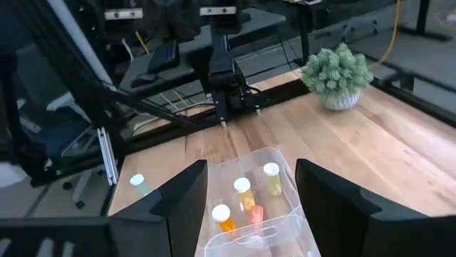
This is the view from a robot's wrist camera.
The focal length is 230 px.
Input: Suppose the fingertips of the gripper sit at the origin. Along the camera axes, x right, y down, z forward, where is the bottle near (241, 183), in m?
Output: (0.004, 0.072, 0.273)
